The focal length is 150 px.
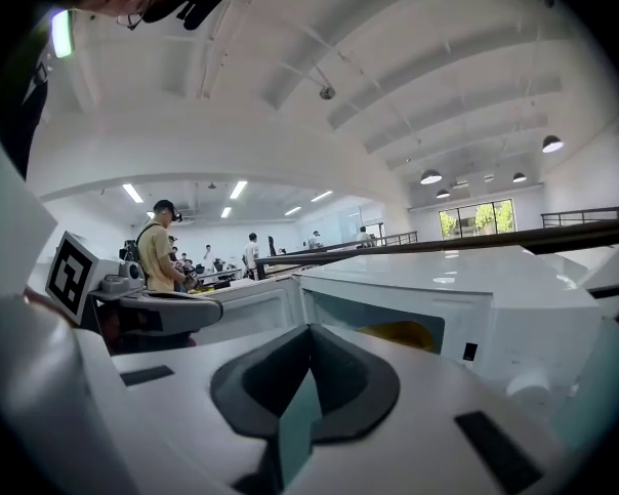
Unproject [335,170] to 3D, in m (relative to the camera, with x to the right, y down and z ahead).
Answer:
(0.568, -1.681, 3.149)

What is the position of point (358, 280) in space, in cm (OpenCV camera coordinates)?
(7.3, 4.9, 22.2)

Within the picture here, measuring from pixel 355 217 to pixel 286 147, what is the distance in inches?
130.49

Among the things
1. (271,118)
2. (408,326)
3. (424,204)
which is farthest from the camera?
(424,204)

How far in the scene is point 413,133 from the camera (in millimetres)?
2790

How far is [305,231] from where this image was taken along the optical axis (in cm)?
551.6

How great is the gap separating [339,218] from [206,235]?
184.09 inches

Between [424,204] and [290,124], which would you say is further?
[424,204]

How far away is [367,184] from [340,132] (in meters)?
1.505

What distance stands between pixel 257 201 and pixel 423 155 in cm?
545.4

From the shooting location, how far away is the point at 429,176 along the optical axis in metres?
2.628

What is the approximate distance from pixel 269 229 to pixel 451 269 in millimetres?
5688

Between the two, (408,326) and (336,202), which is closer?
(408,326)

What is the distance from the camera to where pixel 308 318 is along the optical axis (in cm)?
35.6

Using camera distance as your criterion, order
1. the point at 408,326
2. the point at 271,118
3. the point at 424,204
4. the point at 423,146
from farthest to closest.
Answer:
the point at 424,204 > the point at 423,146 > the point at 271,118 > the point at 408,326

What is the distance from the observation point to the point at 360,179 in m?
3.678

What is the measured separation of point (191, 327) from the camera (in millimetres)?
121

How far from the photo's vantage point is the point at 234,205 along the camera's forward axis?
16.278 feet

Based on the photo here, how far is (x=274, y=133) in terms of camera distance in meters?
2.285

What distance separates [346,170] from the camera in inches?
133.43

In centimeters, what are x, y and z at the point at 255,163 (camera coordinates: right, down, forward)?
(-80.3, -125.4, 207.7)

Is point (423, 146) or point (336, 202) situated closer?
point (423, 146)

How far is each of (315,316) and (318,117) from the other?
3729 mm
